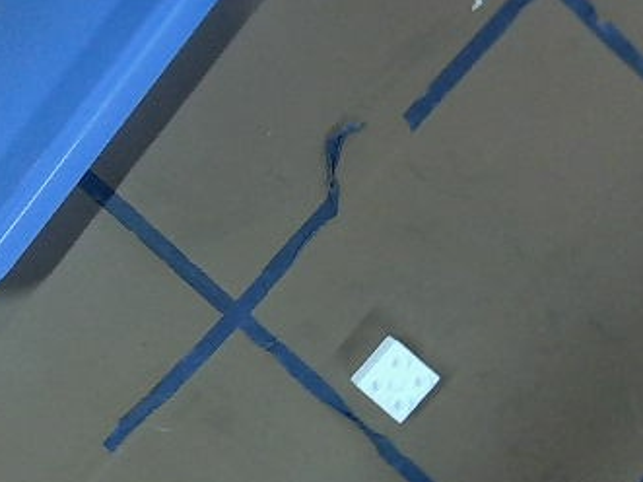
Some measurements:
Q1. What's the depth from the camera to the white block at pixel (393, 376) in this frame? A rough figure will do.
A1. Around 47 cm.

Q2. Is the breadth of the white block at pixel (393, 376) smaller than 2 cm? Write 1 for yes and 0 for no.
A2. 0

